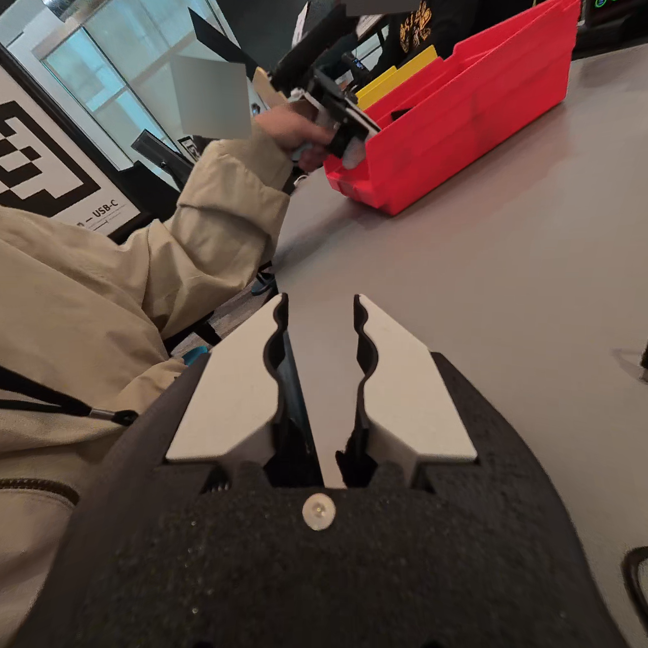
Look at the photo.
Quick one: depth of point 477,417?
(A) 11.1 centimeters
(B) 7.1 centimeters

(B)

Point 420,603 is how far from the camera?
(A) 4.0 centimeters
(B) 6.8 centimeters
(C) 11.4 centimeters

(A)

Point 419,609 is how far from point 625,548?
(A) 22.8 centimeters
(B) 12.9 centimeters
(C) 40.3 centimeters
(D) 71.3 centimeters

(B)

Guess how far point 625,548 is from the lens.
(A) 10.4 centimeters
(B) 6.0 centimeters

(A)

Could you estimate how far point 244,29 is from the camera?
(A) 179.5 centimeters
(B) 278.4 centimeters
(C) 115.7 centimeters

(B)

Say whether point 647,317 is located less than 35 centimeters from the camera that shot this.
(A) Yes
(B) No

(A)

